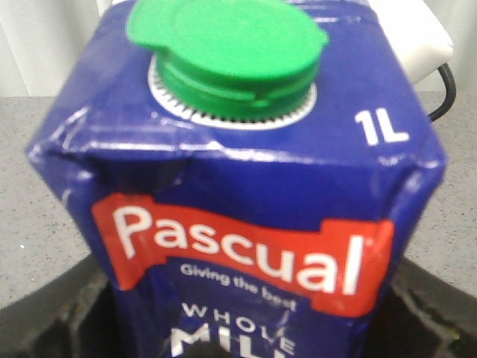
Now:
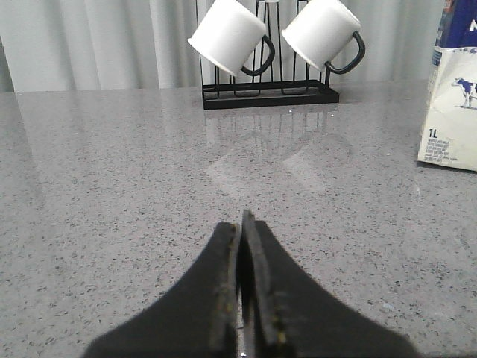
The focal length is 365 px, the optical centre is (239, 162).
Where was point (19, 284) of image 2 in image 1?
out of view
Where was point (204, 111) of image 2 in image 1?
hidden
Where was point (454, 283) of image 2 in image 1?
out of view
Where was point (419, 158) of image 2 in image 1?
out of view
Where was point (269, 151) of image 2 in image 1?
out of view
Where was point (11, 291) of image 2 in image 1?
out of view
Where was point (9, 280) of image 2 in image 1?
out of view
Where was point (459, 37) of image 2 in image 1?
out of view
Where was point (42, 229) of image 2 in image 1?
out of view
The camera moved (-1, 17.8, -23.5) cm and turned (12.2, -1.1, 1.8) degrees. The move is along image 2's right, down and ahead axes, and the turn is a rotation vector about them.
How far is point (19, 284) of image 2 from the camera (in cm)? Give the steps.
In image 1: out of view, so can't triangulate
Depth ≈ 23.0 cm
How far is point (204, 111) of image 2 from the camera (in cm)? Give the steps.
In image 1: hidden, so can't triangulate
Depth ≈ 58.7 cm
